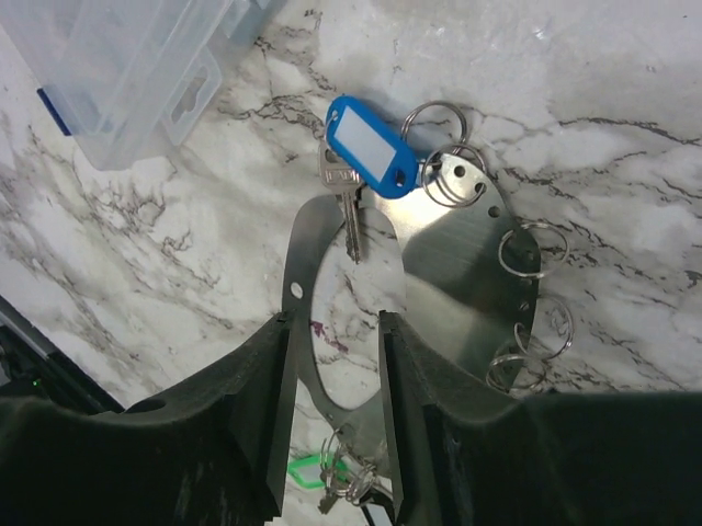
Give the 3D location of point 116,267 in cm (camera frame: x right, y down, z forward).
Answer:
(-17.2, 0.1, 30.9)

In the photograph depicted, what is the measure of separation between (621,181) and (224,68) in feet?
0.536

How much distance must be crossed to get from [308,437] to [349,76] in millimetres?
200

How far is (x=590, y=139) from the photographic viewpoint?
0.133m

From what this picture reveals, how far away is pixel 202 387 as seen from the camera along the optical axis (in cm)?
8.2

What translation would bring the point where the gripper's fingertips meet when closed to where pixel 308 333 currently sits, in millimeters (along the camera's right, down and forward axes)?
(-18, 16, 78)

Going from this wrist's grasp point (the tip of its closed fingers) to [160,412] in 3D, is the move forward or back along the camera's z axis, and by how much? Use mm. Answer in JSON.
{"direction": "back", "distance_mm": 83}

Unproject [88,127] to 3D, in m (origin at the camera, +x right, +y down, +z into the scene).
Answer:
(-0.126, -0.066, 0.202)

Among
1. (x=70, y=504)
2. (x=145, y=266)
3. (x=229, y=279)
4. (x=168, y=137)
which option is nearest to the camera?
(x=70, y=504)

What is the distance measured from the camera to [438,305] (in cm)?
18.1

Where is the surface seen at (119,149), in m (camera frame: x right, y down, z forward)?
(-0.110, -0.054, 0.198)

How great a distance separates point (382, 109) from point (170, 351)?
0.236 metres

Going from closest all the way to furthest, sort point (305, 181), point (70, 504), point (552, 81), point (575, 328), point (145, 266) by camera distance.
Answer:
point (70, 504) → point (552, 81) → point (575, 328) → point (305, 181) → point (145, 266)

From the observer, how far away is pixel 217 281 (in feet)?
0.828

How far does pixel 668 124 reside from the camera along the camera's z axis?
0.122 meters

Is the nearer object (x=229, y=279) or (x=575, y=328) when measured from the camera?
(x=575, y=328)

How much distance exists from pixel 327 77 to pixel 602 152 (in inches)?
4.15

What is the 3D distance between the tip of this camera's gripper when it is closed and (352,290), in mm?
54

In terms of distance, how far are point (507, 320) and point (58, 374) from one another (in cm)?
45.0

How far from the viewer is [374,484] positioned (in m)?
0.238

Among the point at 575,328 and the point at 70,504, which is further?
the point at 575,328

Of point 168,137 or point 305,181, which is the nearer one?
point 305,181

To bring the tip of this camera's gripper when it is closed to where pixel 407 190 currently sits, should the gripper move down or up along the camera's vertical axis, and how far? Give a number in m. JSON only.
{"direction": "up", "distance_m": 0.047}

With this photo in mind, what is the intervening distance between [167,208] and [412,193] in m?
0.159

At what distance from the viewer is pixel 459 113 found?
15.0 centimetres

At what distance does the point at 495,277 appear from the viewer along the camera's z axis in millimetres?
164

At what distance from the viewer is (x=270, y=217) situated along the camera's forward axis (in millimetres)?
214
